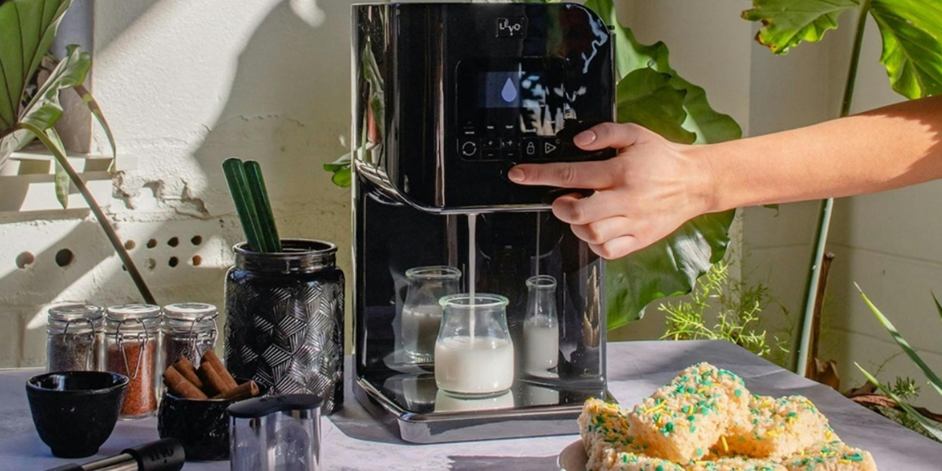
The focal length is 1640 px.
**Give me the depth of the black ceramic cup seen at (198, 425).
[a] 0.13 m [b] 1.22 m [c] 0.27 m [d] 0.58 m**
b

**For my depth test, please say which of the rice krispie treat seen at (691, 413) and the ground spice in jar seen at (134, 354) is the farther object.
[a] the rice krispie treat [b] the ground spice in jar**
b

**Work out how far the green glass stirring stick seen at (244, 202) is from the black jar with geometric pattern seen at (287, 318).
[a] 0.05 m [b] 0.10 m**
b

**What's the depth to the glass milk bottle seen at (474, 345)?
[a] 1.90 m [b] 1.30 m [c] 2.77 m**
b

